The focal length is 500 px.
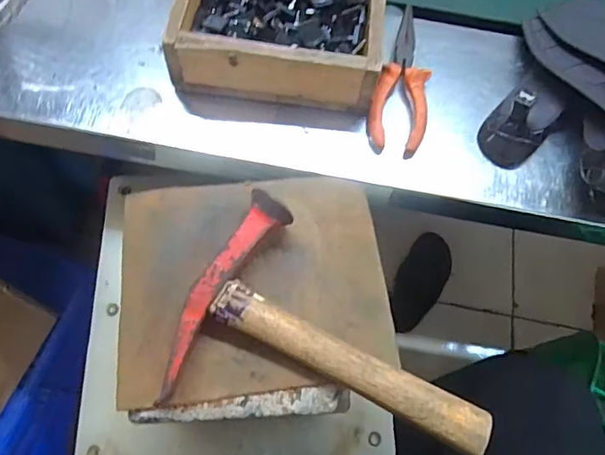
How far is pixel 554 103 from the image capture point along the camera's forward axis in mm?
451

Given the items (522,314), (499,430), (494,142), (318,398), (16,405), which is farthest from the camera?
(522,314)

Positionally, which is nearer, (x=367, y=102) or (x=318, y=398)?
(x=318, y=398)

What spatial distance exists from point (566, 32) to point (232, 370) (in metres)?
0.444

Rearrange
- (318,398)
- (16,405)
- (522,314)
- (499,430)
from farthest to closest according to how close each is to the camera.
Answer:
(522,314) → (16,405) → (499,430) → (318,398)

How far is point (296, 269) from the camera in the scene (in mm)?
364

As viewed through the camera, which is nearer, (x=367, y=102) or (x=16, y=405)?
(x=367, y=102)

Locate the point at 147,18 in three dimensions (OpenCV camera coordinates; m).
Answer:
(-0.156, -0.210, 0.489)

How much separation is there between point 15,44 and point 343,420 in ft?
1.520

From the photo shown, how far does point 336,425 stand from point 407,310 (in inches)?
29.74

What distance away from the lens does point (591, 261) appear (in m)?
1.249

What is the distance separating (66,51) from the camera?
1.497 ft

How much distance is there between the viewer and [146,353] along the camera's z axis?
13.17 inches

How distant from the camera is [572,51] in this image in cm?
46.0

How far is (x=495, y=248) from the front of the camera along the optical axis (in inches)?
50.91

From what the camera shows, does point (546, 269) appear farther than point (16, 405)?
Yes

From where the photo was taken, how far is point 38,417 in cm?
88.0

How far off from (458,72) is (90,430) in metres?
0.474

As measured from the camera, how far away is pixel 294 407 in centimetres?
33.6

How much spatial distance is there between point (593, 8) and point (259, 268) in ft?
1.502

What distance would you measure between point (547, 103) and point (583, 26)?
0.111m

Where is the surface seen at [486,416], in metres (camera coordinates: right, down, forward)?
(0.117, 0.120, 0.331)

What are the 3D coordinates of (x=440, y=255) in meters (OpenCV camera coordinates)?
(0.338, 0.065, 1.235)
